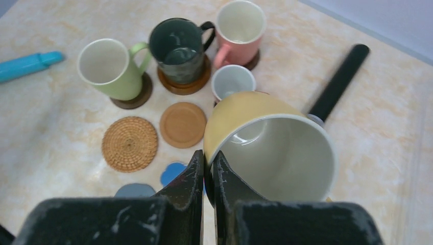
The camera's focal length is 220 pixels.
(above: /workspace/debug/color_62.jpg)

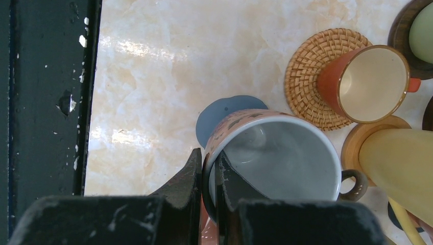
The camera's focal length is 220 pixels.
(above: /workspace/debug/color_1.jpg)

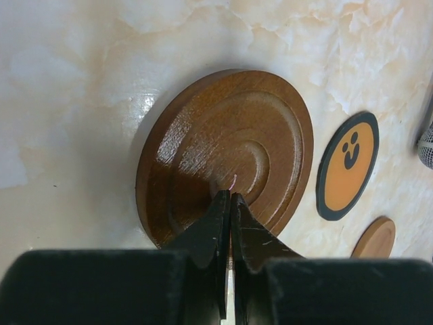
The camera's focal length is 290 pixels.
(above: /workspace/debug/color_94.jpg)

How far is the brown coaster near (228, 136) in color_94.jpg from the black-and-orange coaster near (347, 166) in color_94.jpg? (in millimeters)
136

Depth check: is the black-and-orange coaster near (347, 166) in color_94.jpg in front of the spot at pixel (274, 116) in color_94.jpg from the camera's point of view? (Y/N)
N

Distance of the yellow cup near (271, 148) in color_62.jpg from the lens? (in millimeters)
189

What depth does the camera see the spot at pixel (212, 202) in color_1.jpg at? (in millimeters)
118

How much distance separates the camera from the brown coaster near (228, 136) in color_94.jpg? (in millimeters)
140

